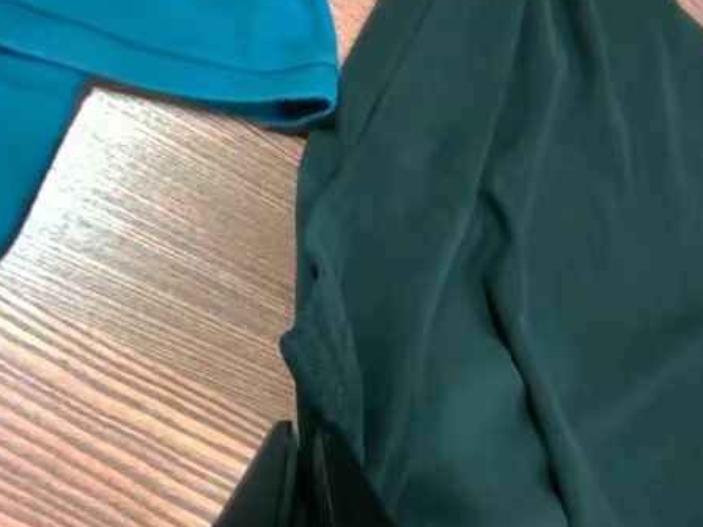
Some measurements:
1. Guess how far pixel (301, 43) is from the lens. Measure in metres. No need to be exact. Tell me briefly.
Pixel (301, 43) lies at roughly 0.23 meters from the camera.
2. Pixel (224, 132) — depth in metres? No need to be exact. Tell me briefly.
Measured from the camera, pixel (224, 132) is 0.25 meters away.
3. Please compare pixel (615, 255) and pixel (400, 405) and say which is nearer to the camera. Use a full sentence.
Weighing pixel (615, 255) against pixel (400, 405) for camera distance, the nearer is pixel (400, 405).
4. How far is pixel (197, 518) from pixel (400, 405) in metres? No need to be exact. Use a full sentence.
A string stretched from pixel (197, 518) to pixel (400, 405) would measure 0.11 meters.
5. Depth reading at pixel (170, 76) in metres? No need to be exact. Tell me briefly.
Pixel (170, 76) has a depth from the camera of 0.23 meters.
6. Estimate the distance from the camera to pixel (197, 518). Measure in metres. No need to be exact. Tell me briefly.
The distance between the lens and pixel (197, 518) is 0.23 meters.
7. Give the depth of pixel (82, 90) relative to the camera. Measure in metres. No need to be exact. Tell me briefly.
The camera sees pixel (82, 90) at a depth of 0.22 meters.
